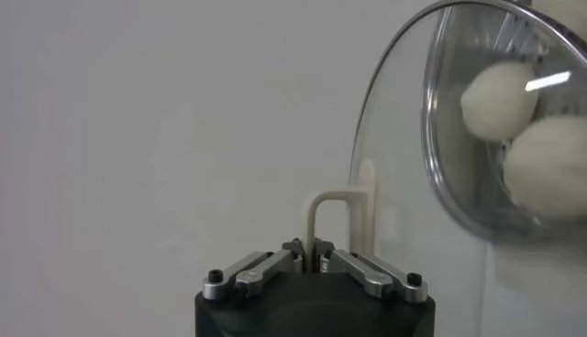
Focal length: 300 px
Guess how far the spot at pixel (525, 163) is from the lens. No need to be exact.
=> Roughly 221 millimetres.
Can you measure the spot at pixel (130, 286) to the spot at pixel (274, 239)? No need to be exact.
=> Approximately 288 millimetres.
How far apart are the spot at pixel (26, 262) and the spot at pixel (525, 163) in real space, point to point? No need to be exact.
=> Looks like 789 millimetres.
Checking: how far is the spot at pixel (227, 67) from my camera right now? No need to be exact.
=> Somewhere near 545 millimetres.
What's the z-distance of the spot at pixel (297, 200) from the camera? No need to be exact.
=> Roughly 544 millimetres.
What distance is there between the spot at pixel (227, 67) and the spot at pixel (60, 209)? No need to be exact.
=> About 414 millimetres apart.
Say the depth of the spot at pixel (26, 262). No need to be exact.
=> About 571 millimetres.
